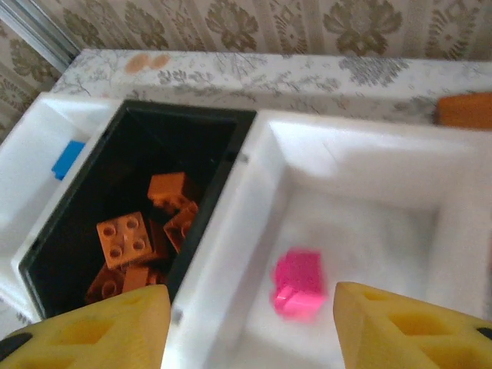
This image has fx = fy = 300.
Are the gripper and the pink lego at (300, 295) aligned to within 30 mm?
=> no
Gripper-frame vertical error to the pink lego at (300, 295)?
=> 50 mm down
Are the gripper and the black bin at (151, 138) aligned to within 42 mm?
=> no
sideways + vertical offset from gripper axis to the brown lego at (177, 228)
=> 55 mm left; 56 mm down
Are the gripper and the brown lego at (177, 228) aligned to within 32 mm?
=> no
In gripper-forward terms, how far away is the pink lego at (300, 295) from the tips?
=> approximately 50 mm
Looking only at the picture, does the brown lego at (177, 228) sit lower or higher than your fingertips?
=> higher
